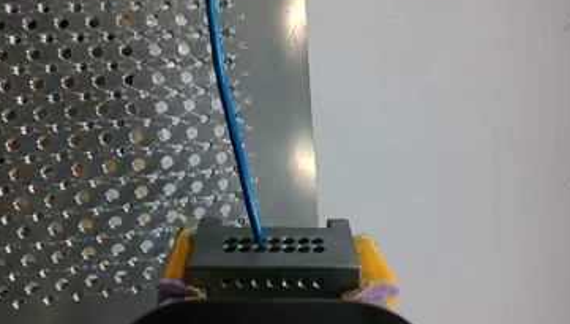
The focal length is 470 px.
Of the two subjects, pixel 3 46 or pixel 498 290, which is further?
pixel 498 290

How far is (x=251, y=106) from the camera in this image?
1.163ft

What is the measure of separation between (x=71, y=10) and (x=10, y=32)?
0.138 ft

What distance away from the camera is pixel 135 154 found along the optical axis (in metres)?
0.336

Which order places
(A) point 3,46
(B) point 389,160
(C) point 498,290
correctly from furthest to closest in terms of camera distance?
1. (C) point 498,290
2. (B) point 389,160
3. (A) point 3,46

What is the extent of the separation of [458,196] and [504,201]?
4.8 centimetres

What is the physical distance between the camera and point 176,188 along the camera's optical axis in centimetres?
34.4

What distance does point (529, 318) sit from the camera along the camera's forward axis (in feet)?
1.488

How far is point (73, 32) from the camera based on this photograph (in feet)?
1.057

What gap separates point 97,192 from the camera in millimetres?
332

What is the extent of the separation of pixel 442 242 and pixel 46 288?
12.60 inches

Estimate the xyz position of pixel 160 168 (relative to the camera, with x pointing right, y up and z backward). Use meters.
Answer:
(-0.090, -0.005, -0.341)

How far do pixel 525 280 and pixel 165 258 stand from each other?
0.329 m

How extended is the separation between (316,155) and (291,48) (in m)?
0.086

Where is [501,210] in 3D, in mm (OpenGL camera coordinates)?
(194, -44, -435)

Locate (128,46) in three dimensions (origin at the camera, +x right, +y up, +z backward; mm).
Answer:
(-109, 80, -332)

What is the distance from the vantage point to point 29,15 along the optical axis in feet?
1.033

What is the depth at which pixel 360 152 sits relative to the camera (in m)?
0.393

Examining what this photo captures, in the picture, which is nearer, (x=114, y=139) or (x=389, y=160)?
(x=114, y=139)

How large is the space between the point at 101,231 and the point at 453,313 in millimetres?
312

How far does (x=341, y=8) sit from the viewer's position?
378 mm

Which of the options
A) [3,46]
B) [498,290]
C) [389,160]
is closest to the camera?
[3,46]

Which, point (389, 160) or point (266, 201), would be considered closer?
point (266, 201)
